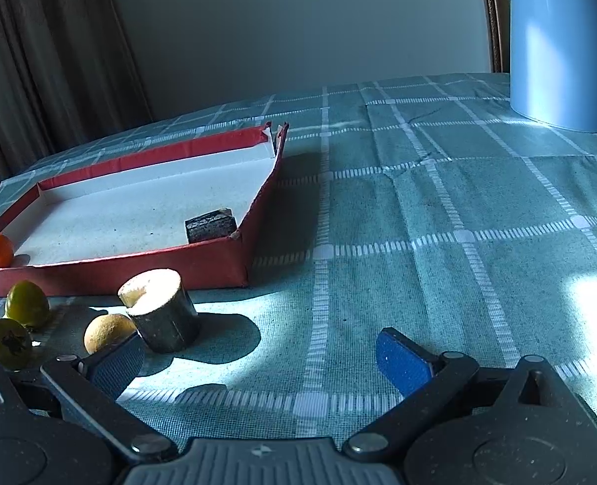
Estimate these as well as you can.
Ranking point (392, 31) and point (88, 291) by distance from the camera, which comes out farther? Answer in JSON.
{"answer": "point (392, 31)"}
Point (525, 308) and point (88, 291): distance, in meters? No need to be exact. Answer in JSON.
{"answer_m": 0.27}
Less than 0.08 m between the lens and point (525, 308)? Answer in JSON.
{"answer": false}
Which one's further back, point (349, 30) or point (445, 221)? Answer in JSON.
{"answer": "point (349, 30)"}
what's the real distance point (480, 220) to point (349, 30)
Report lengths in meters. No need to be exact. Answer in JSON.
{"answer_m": 0.97}
